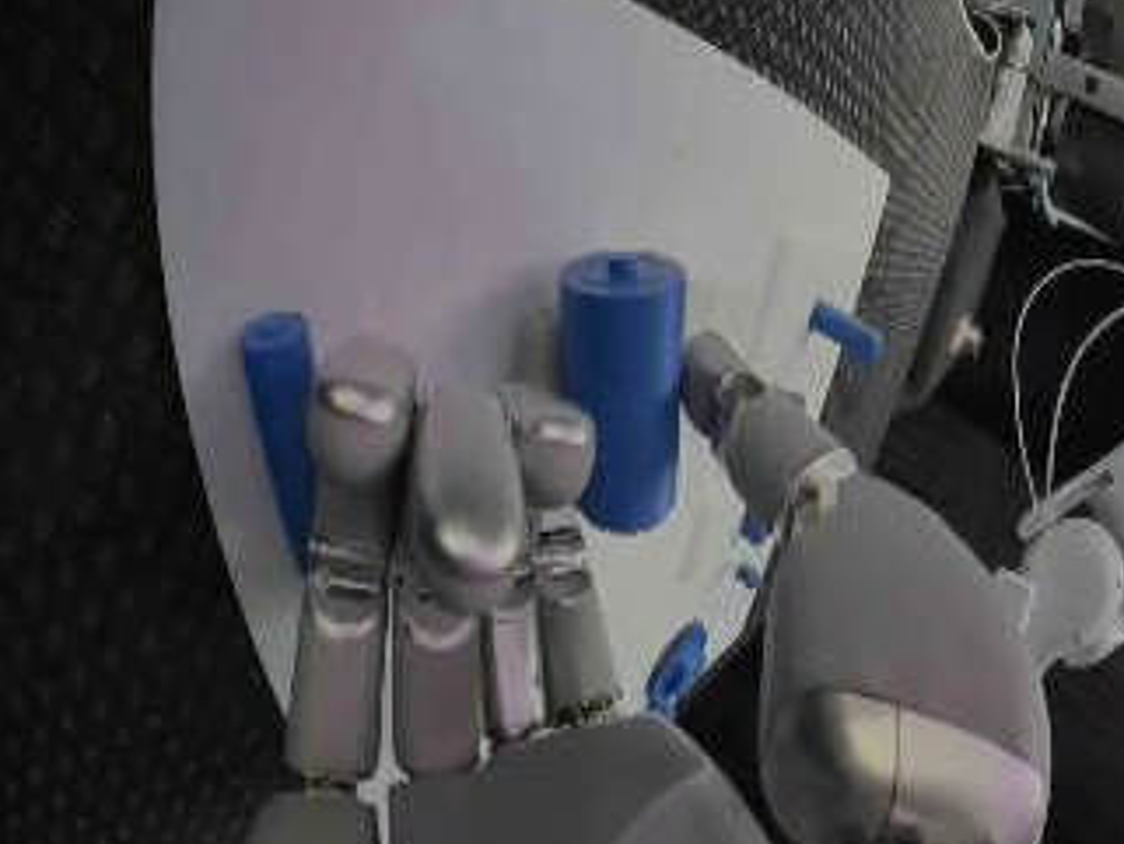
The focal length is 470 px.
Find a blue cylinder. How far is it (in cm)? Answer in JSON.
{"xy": [621, 316], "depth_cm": 11.6}
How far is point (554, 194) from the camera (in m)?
0.120
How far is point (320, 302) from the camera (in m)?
0.089
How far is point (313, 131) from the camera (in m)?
0.074
